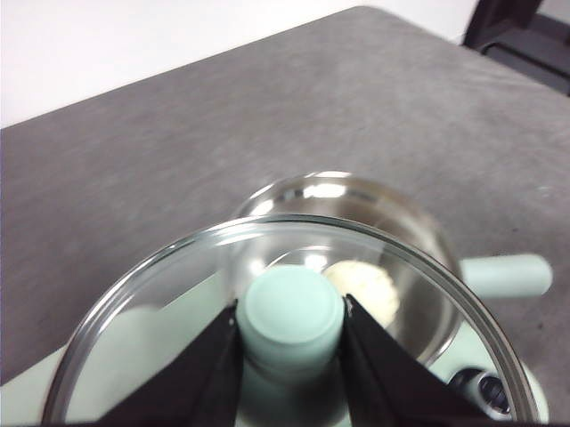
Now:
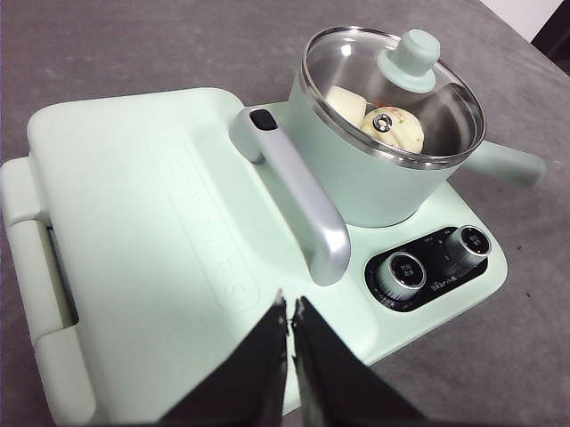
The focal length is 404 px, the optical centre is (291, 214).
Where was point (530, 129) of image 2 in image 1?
[503, 158]
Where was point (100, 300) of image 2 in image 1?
out of view
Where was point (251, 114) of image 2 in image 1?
hidden
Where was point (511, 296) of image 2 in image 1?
[553, 402]
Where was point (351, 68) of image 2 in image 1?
hidden
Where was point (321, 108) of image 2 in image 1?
hidden
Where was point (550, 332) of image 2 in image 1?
out of view
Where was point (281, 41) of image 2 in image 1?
[209, 155]
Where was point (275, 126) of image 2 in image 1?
hidden
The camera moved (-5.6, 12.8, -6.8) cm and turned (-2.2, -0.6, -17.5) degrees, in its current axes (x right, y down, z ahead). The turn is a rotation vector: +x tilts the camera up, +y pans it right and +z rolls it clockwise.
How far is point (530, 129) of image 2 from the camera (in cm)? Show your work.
In image 1: (503, 158)
Lens distortion: small
Without the rotation = (503, 158) rotated by (2.2, 0.6, 17.5) degrees = (518, 210)
Shift in y = 210 - 129 = 81 px
Pixels from centre = 210 - 214 = -4 px
Depth = (focal length * move down - pixels from centre * move ahead) / shift = (404 * 12.8 - (-4) * (-6.8)) / 81 = (5171.2 - 27.2) / 81 = 5144 / 81 = 63.5 cm
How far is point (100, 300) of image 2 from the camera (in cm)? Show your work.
In image 1: out of view, so can't triangulate
Depth: about 22.3 cm
